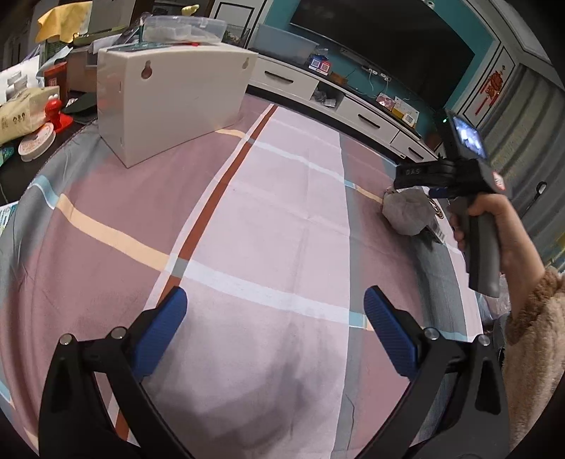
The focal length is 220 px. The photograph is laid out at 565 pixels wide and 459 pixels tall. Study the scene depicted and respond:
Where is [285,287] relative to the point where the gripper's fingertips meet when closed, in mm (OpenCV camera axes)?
(9, 15, 43)

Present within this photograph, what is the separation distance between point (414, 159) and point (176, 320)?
2339 mm

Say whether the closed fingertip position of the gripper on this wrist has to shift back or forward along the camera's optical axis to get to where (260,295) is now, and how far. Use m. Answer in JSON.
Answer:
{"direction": "forward", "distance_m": 0.031}

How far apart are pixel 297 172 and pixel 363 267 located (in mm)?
146

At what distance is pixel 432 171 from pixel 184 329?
10.79 inches

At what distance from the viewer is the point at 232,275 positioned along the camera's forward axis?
0.163 metres

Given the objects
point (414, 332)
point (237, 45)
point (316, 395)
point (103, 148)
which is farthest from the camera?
point (237, 45)

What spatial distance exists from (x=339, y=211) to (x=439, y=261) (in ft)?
0.750

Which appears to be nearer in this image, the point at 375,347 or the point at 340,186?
the point at 375,347

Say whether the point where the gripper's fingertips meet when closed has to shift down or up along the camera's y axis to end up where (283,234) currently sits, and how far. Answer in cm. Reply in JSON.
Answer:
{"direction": "up", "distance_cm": 2.8}

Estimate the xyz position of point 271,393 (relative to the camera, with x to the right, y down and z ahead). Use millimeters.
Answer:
(-2, 115, 117)

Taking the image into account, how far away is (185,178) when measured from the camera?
20.4cm

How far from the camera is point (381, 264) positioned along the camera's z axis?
234 millimetres

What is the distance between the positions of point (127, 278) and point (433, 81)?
2515mm

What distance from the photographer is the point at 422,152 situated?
170.6 cm

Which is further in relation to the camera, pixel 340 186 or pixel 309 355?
pixel 340 186

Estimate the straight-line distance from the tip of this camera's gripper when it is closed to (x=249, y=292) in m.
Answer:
0.038

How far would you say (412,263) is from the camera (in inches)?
10.28

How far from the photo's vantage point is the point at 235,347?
0.130 meters

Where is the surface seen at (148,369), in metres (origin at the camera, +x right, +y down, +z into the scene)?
(-0.050, 0.056, 0.061)

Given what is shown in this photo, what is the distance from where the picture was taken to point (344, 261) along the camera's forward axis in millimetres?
215

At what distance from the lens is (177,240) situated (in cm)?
16.2

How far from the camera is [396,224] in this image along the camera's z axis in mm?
273

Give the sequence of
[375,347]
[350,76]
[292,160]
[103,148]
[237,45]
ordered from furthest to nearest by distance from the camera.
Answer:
1. [350,76]
2. [237,45]
3. [292,160]
4. [103,148]
5. [375,347]

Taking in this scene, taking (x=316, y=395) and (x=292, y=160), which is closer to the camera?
(x=316, y=395)

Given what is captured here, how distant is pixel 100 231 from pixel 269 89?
5.759ft

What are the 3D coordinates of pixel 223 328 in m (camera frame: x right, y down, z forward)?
(-0.035, 0.070, 0.136)
